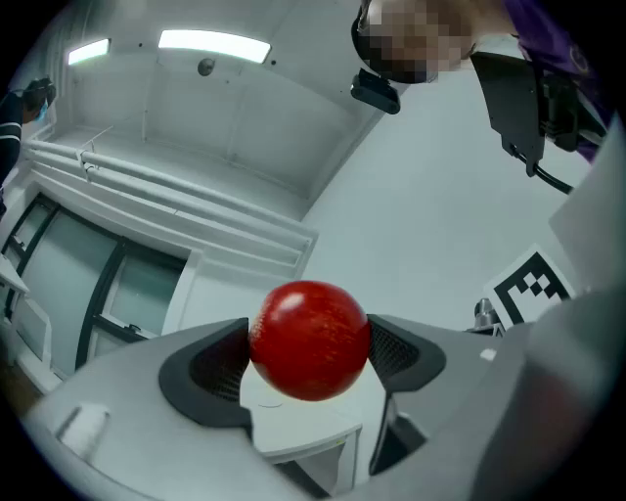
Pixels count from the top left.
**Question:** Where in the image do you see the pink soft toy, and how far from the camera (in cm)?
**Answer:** I'd need a view that shows the pink soft toy, and this one doesn't.

**Question:** Locate an apple with one point.
**Answer:** [311, 339]

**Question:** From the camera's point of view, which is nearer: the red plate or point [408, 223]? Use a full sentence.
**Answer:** I can't answer that: there isn't a red plate in the photo.

